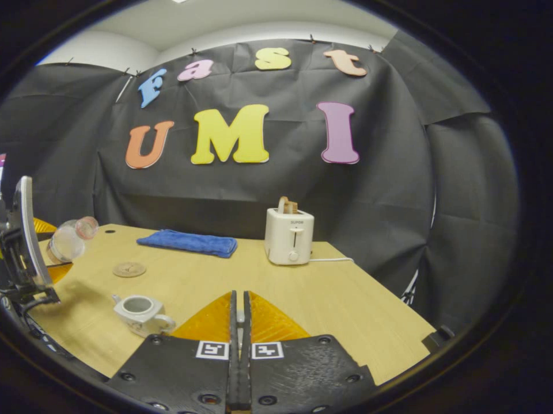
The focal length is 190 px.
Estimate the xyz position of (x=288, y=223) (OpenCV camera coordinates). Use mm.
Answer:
(33, 52, 500)

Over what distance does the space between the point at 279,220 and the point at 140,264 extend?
0.414 meters

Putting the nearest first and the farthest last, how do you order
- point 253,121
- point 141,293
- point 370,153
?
point 141,293
point 370,153
point 253,121

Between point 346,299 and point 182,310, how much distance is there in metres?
0.318

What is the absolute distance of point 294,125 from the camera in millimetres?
692

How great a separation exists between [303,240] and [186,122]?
0.816 meters

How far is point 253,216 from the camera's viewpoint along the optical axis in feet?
2.435

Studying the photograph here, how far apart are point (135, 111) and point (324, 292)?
1.387m

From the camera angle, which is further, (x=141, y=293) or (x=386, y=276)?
(x=386, y=276)

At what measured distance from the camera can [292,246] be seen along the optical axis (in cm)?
50.5

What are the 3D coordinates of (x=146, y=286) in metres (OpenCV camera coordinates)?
(-0.268, 0.193, 0.282)

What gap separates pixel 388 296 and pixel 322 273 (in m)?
0.202

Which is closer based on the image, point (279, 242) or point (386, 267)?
point (279, 242)

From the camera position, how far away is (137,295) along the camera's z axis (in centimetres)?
16.8

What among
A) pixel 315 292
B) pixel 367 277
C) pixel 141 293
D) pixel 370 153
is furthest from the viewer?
pixel 370 153

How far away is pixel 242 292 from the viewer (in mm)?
340

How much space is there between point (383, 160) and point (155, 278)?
873mm

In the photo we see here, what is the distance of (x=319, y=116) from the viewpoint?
0.658m

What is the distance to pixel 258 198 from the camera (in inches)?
28.72

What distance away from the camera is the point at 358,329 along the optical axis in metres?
0.211

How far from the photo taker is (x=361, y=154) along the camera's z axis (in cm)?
64.9

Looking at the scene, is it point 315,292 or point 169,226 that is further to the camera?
point 169,226

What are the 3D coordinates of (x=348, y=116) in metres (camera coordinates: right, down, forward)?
(0.313, -0.415, 0.629)
